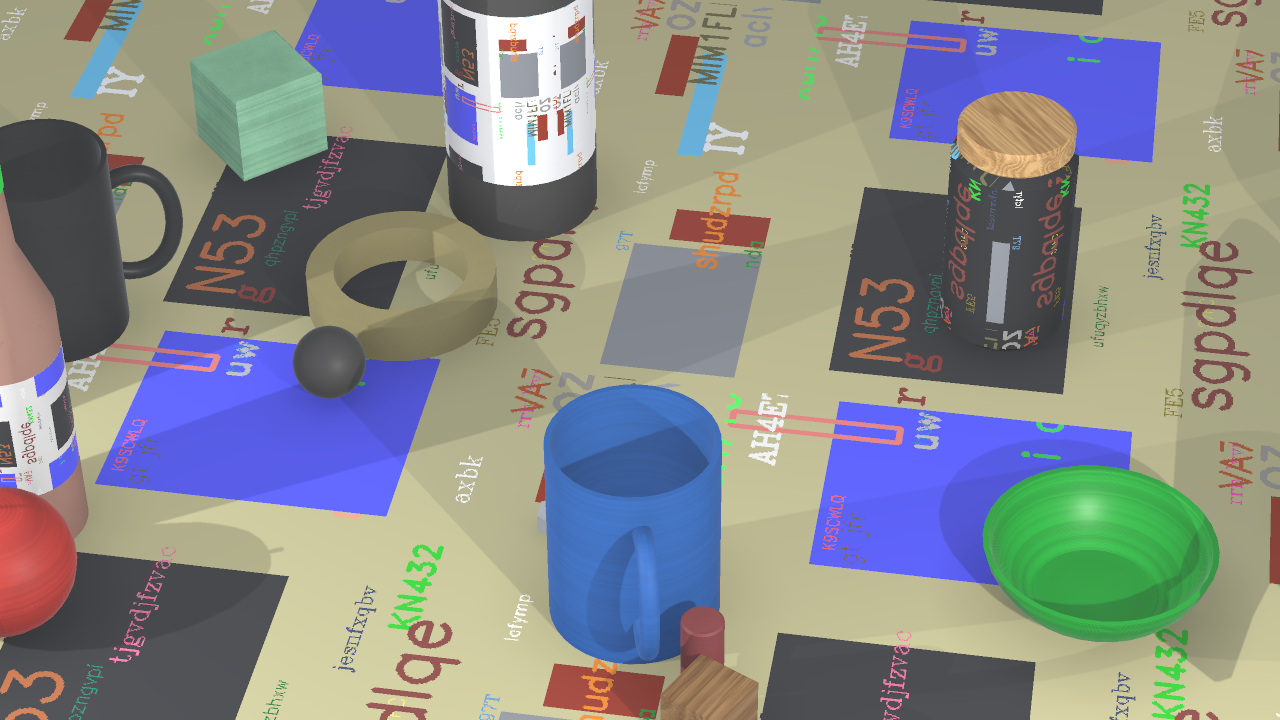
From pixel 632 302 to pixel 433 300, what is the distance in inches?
4.46

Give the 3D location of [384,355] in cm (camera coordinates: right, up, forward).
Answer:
(-14.2, 0.2, 171.8)

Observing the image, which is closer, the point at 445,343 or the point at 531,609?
the point at 531,609

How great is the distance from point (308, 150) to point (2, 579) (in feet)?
1.444

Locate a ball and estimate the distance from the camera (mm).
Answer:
(329, 362), 1669 mm

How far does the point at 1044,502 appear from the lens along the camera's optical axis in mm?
1590

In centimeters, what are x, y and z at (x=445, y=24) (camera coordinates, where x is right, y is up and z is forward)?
(-10.9, 18.8, 173.6)

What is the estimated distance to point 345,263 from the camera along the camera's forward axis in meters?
1.767

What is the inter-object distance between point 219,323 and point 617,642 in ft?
1.159

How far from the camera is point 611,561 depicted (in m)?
1.493

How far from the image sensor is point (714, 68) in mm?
1940

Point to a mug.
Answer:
(631, 543)

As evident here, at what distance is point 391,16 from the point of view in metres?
1.989

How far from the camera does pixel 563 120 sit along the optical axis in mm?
1760

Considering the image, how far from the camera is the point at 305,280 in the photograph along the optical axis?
1777 millimetres

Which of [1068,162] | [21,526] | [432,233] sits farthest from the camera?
[432,233]

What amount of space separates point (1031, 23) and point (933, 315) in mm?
309

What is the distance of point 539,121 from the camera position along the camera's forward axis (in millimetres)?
1752

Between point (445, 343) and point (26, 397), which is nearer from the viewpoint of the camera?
point (26, 397)
